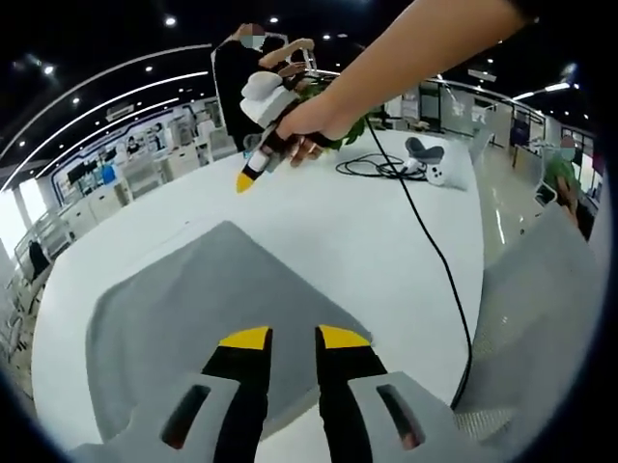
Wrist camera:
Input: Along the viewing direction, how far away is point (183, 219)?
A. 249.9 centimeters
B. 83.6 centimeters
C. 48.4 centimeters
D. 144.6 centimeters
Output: C
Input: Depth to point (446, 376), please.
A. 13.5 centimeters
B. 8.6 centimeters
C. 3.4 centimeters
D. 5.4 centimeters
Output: A
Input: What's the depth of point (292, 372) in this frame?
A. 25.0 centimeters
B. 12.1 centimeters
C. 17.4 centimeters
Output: C
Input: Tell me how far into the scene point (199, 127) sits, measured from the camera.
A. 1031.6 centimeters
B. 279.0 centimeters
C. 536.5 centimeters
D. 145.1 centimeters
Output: B
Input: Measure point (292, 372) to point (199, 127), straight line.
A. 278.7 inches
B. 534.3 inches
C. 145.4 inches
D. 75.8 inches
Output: C
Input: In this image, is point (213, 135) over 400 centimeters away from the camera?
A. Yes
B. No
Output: B
